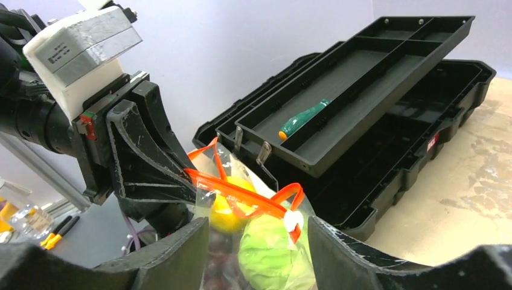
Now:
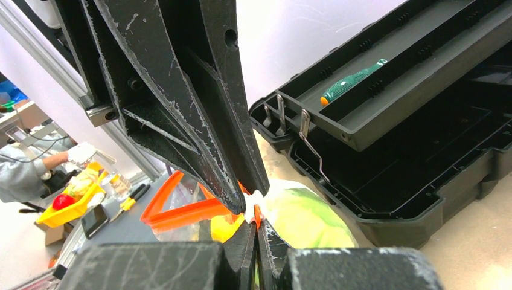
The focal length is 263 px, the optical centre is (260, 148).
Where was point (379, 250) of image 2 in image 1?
on the gripper
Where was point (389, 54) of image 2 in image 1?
[327, 94]
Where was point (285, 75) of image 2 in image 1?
[228, 99]
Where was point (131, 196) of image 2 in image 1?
[54, 232]
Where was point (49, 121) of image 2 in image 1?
out of view
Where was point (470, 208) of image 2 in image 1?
[388, 213]
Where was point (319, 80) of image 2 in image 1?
[270, 112]
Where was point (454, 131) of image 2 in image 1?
[373, 152]
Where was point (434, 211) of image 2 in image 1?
[371, 219]
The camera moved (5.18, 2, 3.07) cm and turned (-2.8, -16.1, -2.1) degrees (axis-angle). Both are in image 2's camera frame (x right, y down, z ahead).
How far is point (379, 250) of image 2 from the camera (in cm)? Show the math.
Match in image 1: it moves with the camera, so can't triangulate
Depth by eye ~ 3.3 cm
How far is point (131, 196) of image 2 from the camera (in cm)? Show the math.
Match in image 1: (54, 232)
Lens distortion: small
With the camera's turn undone = (54, 232) rotated by (2.8, 16.1, 2.1) degrees = (153, 201)
Parallax in x = 153 - 131 = 22 px
Pixels from centre = 153 - 260 = -107 px
Depth = (focal length * move right - pixels from centre * move ahead) / parallax = (263 * 5.18 - (-107) * 3.07) / 22 = (1362.34 - (-328.49)) / 22 = 1690.83 / 22 = 76.9 cm
